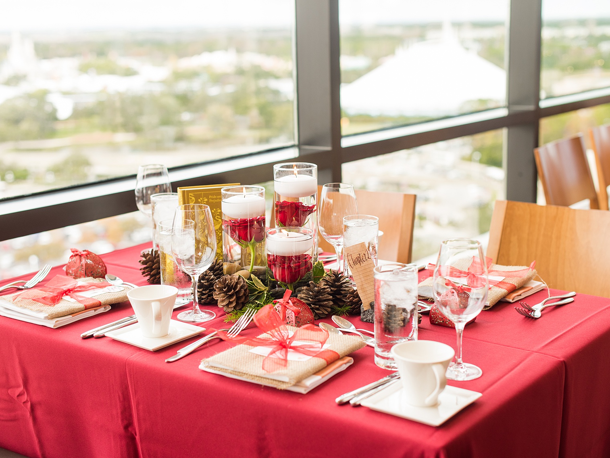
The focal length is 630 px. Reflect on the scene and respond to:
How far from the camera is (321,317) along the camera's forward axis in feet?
4.07

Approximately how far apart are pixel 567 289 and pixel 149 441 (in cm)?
115

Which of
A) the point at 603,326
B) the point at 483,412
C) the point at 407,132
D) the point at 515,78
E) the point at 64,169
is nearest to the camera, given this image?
the point at 483,412

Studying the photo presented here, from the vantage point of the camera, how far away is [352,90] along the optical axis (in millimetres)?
2907

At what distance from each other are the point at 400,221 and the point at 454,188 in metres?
1.87

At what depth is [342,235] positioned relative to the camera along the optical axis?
1.39m

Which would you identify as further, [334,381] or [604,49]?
[604,49]

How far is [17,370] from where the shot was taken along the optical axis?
1.27 metres

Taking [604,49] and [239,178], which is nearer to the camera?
[239,178]

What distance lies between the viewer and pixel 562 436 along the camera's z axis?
1.08 metres

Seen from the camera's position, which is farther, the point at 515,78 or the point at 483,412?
the point at 515,78

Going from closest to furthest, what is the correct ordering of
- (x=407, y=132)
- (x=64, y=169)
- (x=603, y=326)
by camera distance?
1. (x=603, y=326)
2. (x=64, y=169)
3. (x=407, y=132)

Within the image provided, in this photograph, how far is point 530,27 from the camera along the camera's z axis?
11.5ft

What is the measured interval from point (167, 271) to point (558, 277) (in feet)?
3.43

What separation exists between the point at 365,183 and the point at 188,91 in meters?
1.13

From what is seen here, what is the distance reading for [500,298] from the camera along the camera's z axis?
1.29 m

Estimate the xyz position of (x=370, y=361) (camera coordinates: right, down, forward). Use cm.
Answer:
(11, 22, 104)

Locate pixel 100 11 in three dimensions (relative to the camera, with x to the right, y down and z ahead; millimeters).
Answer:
(-661, -700, 2016)

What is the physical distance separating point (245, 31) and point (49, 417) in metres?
1.71

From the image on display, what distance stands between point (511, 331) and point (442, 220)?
249 cm

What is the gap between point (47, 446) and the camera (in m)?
1.27

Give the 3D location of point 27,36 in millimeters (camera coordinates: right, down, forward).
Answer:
(-814, -566, 1834)

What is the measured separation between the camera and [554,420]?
103cm
